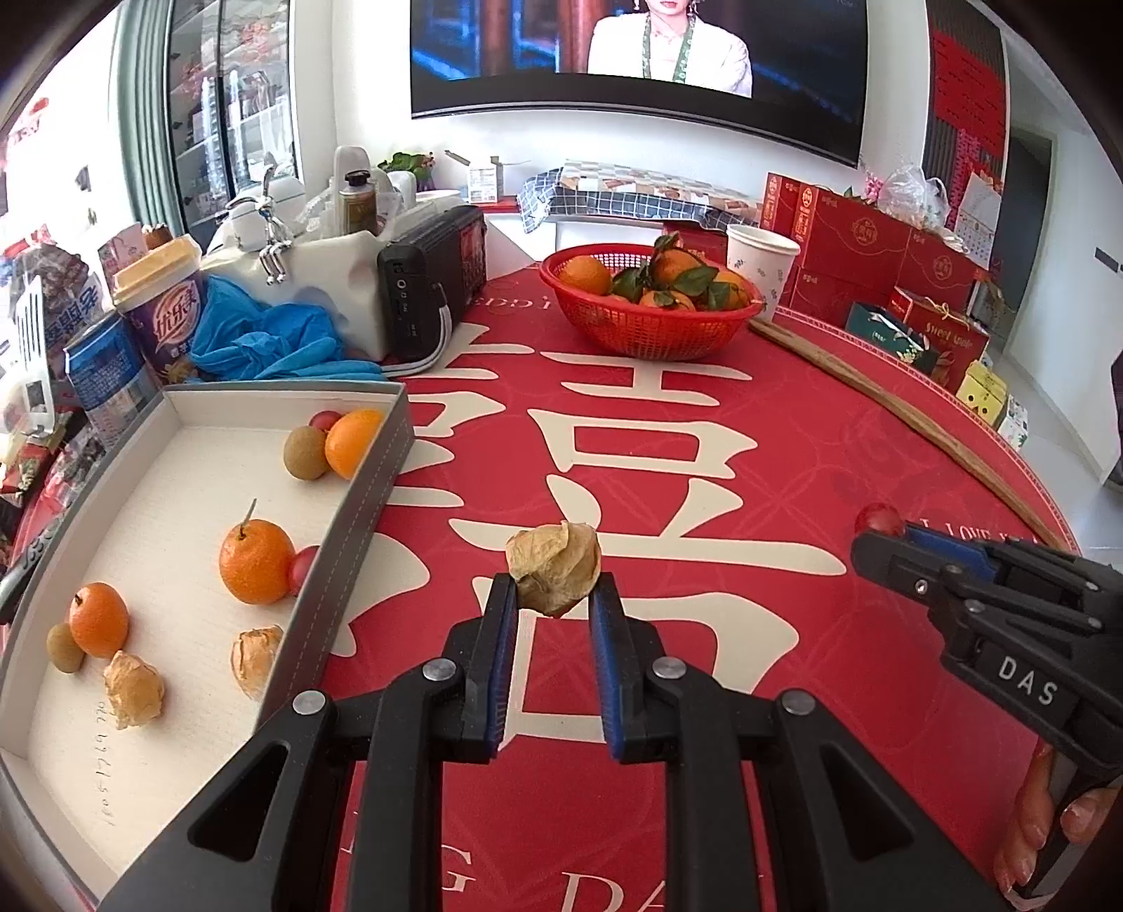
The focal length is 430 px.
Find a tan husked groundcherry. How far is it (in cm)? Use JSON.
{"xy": [555, 572], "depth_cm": 11.5}
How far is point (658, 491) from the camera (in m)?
0.207
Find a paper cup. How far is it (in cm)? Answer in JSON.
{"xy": [758, 262], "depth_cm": 31.7}
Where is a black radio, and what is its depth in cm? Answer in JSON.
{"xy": [434, 279], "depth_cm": 25.4}
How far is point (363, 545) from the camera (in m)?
0.174
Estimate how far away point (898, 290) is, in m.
0.991
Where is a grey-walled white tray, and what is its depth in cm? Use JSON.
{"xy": [350, 533], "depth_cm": 16.0}
